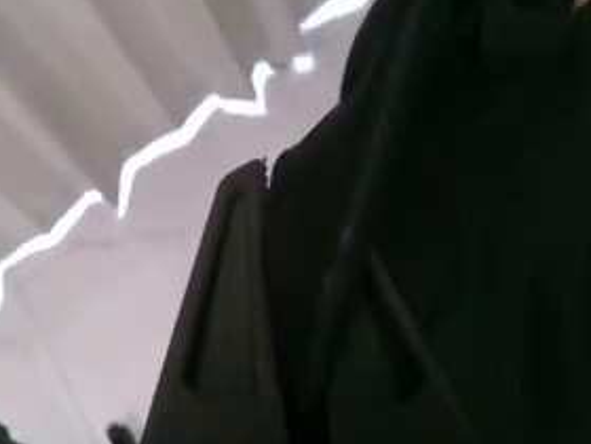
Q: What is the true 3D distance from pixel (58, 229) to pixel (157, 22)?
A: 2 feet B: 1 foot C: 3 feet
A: A
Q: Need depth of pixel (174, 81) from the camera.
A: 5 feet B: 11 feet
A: A
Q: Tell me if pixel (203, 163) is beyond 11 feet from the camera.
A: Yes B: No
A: B
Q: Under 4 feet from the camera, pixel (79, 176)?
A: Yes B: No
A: B
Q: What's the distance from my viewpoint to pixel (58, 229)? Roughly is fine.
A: 5 feet
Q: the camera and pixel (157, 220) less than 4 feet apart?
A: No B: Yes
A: A
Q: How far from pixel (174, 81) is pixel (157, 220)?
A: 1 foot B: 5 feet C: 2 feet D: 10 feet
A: A
